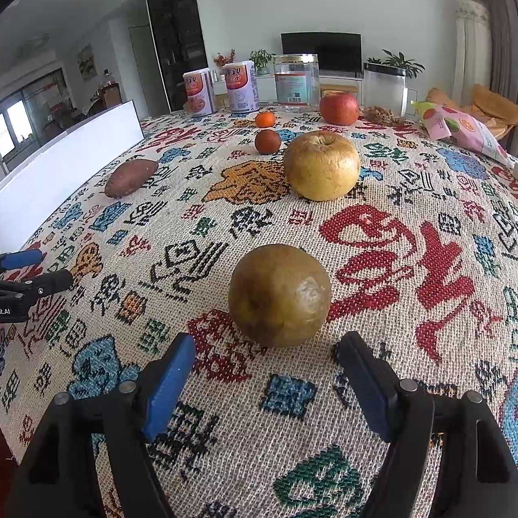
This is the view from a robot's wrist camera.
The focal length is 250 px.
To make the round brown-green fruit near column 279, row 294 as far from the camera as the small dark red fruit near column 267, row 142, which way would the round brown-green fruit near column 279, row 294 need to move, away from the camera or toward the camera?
Away from the camera.
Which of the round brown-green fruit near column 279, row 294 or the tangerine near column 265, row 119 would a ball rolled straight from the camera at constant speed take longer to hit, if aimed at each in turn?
The tangerine.
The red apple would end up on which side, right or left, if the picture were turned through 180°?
Left.
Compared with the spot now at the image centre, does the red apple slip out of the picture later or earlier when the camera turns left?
Earlier.
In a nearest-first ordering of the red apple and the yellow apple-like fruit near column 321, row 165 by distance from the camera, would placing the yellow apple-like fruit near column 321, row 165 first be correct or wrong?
Correct.
